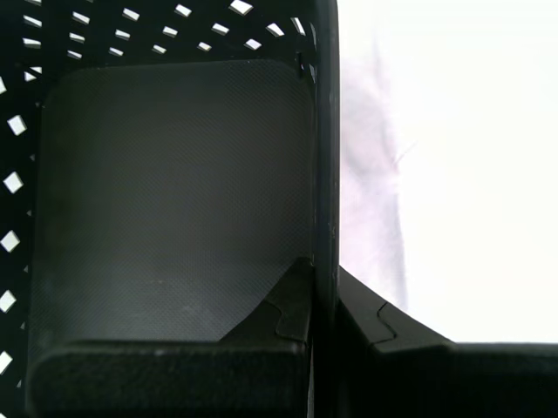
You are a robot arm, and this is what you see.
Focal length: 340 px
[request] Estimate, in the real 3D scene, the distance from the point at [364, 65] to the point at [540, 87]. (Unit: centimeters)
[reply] 12.0 centimeters.
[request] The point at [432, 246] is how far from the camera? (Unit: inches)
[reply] 8.6 inches.
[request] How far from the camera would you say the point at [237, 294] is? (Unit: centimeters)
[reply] 16.9 centimeters.
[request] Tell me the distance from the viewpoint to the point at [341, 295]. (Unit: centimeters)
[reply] 7.8 centimeters.
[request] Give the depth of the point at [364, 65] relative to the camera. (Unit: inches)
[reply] 9.1 inches.
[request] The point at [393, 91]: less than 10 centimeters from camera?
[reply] No.
